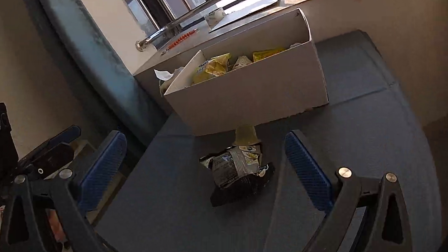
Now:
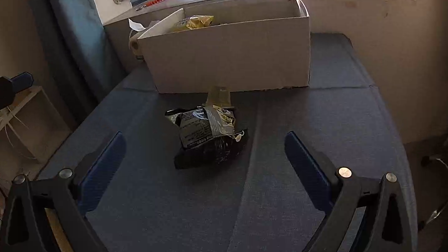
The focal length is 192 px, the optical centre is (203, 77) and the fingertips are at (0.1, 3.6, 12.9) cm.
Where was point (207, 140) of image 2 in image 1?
[235, 179]
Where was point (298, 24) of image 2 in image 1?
[305, 50]
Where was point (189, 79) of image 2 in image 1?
[218, 121]
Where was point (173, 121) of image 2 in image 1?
[206, 165]
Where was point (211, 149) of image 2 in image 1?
[239, 186]
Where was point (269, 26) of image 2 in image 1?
[280, 59]
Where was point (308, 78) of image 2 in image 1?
[327, 95]
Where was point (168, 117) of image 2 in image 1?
[202, 162]
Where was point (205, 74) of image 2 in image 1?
[231, 114]
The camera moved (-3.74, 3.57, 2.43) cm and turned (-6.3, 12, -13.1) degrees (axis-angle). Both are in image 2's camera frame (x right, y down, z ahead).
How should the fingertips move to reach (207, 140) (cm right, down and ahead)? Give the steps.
In image 1: (235, 179)
Lens distortion: significant, but it mostly cancels in the depth
Corrected for the turn = (235, 179) rotated by (6.3, -12, 13.1) degrees = (174, 153)
Disparity in x = 174 - 207 = -33 px
Pixels from centre = 174 - 203 = -29 px
Depth = (focal length * move right - pixels from centre * move ahead) / disparity = (192 * (-3.74) - (-29) * 2.43) / (-33) = (-718.08 - (-70.47)) / (-33) = -647.61 / (-33) = 19.6 cm
Right of the camera ~ 0.4 cm
Down from the camera ~ 6.7 cm
From the fingertips = (right, down, depth) - fingertips = (0.4, 6.7, 19.6) - (0.1, 3.6, 12.9) = (0.3, 3.1, 6.7) cm
Between the fingers? no
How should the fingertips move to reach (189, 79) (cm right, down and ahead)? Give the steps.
In image 1: (218, 121)
Lens distortion: small
Corrected for the turn = (218, 121) rotated by (6.3, -12, 13.1) degrees = (170, 97)
Disparity in x = 170 - 189 = -19 px
Pixels from centre = 170 - 203 = -33 px
Depth = (focal length * move right - pixels from centre * move ahead) / disparity = (192 * (-3.74) - (-33) * 2.43) / (-19) = (-718.08 - (-80.19)) / (-19) = -637.89 / (-19) = 33.6 cm
Right of the camera ~ -2.4 cm
Down from the camera ~ 0.5 cm
From the fingertips = (right, down, depth) - fingertips = (-2.4, 0.5, 33.6) - (0.1, 3.6, 12.9) = (-2.5, -3.1, 20.7) cm
Between the fingers? no
